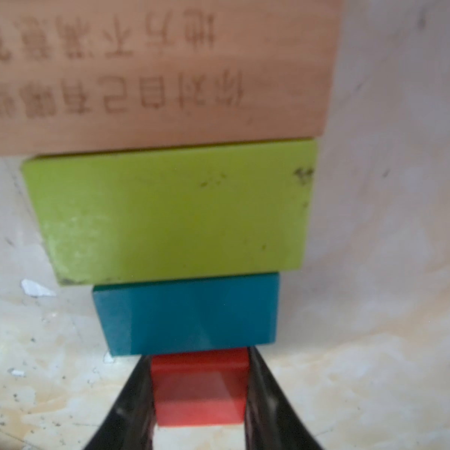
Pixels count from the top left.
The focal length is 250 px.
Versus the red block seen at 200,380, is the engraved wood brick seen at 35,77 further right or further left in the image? Left
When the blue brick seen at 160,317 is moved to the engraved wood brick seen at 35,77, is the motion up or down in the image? Up
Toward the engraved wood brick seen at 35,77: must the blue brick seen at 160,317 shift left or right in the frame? Left
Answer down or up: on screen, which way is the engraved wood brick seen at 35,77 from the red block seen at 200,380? Up
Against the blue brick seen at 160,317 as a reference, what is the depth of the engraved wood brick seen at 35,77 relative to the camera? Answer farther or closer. Closer
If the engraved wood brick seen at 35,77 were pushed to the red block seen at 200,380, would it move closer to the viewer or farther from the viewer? Farther
